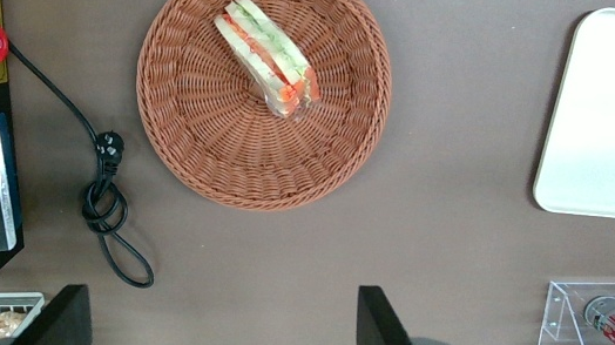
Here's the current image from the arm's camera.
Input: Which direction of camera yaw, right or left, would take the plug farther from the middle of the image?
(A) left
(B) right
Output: (B) right
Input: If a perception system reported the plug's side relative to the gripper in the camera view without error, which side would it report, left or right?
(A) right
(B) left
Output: (B) left
